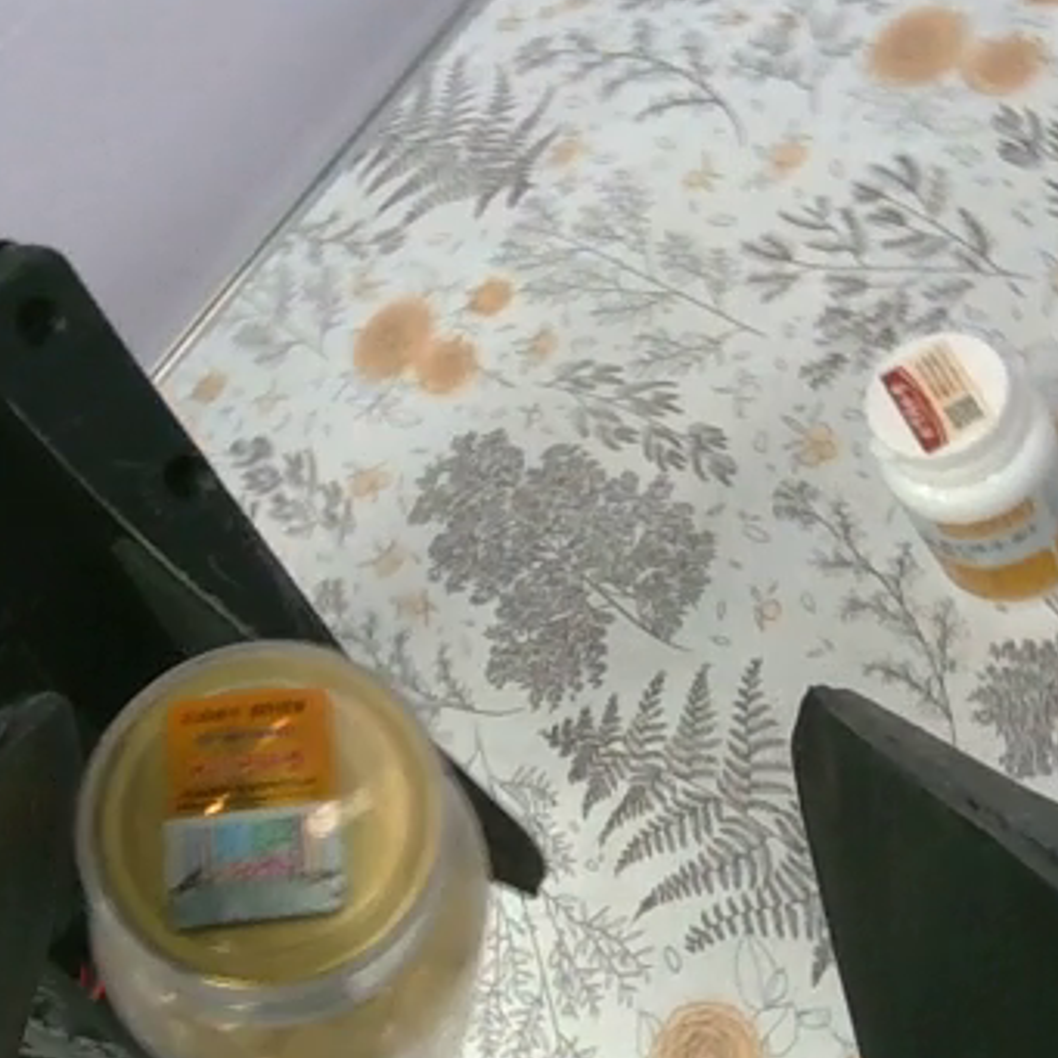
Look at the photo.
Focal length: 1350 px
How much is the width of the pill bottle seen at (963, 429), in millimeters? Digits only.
47
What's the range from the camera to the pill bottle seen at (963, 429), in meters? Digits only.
0.364
